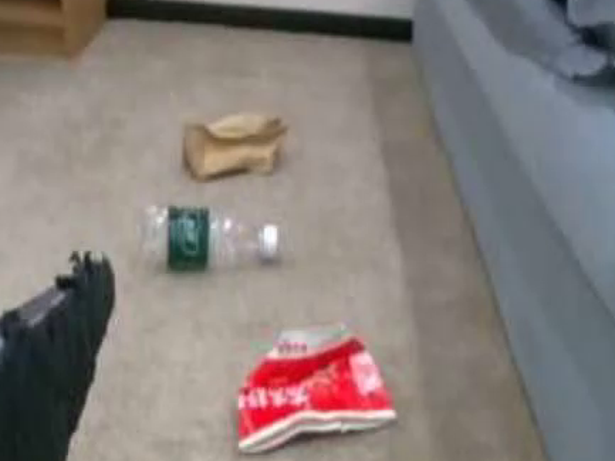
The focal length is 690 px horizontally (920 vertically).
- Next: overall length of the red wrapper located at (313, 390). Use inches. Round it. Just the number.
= 6
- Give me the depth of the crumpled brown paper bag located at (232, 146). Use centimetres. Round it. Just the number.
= 117
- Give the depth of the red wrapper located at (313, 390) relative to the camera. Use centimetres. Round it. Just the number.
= 73
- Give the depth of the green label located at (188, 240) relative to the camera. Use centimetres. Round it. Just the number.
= 91
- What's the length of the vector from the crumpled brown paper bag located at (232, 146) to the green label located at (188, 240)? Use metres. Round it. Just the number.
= 0.30
